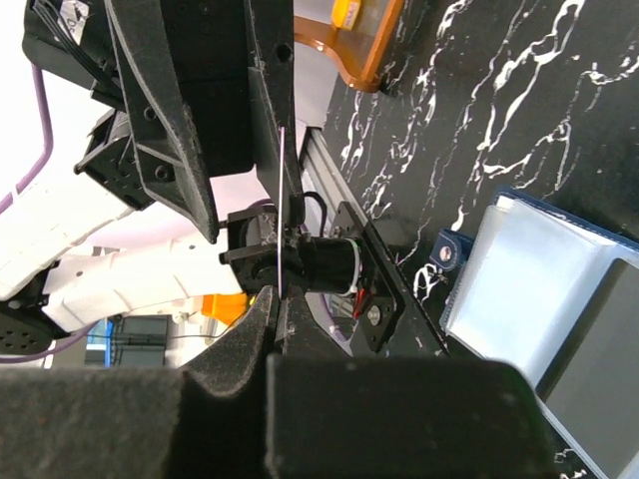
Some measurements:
By my estimate, point x=319, y=152 is 26.7 inches from the camera.
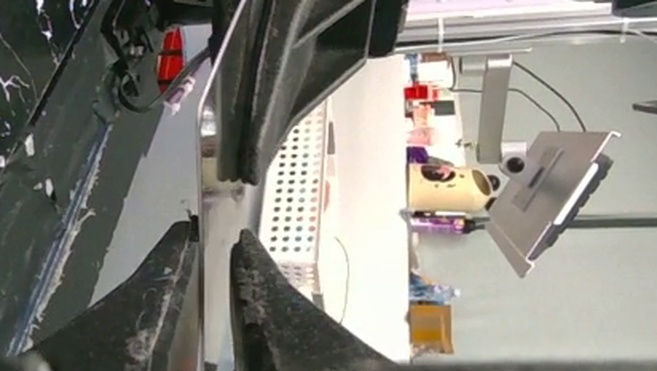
By my estimate, point x=633, y=295 is 145.3 inches from the camera.
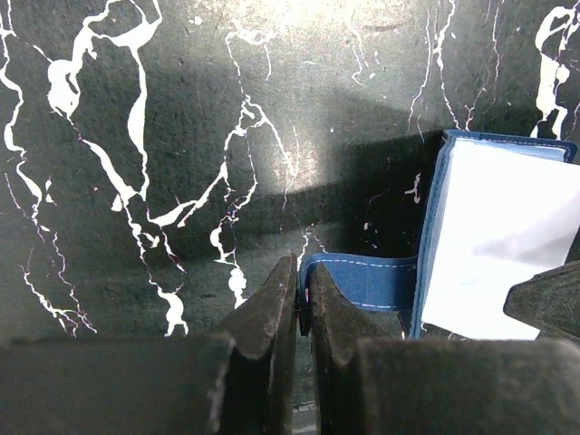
By my estimate, point x=378, y=144 is 7.3 inches from the camera.
